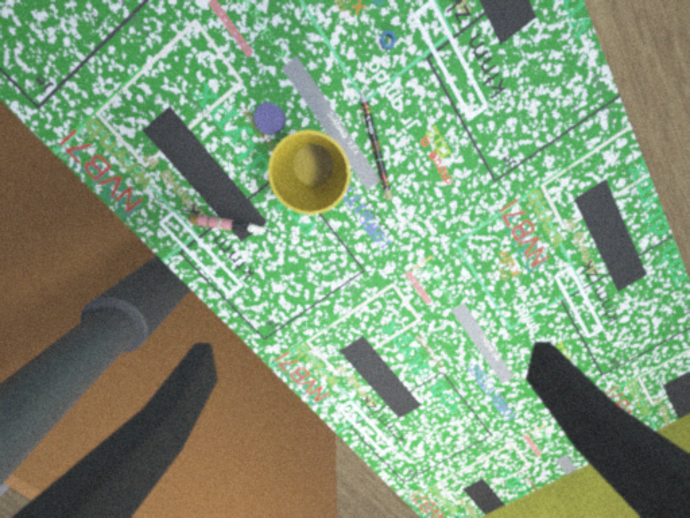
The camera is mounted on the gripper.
The z-distance from the camera to the cup at (309,171) is forty-two centimetres.
The real-world distance between the cup at (309,171) and the pen at (375,146) is approximately nine centimetres.
The cylinder at (270,118) lies at roughly thirty-eight centimetres from the camera.
